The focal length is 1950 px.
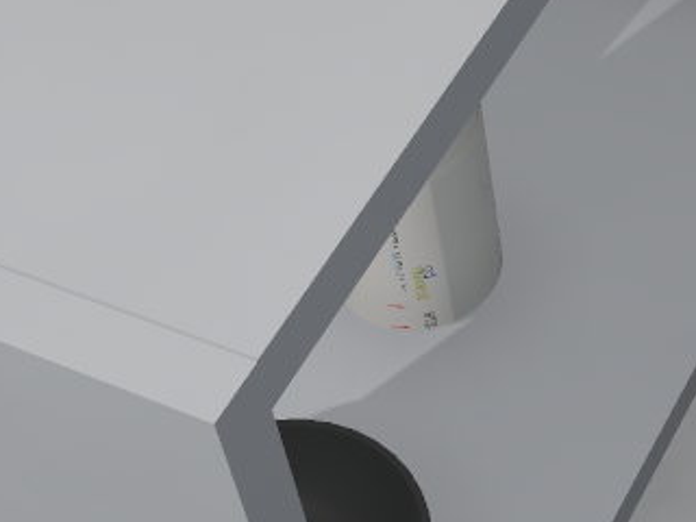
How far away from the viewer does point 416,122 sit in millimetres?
459

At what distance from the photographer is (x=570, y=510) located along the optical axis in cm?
71.3

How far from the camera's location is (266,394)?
0.43 meters

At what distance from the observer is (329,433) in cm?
72.3

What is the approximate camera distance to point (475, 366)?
0.76m

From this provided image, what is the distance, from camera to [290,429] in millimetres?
726

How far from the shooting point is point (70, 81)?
1.596 feet

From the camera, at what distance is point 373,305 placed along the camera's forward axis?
76.6 cm
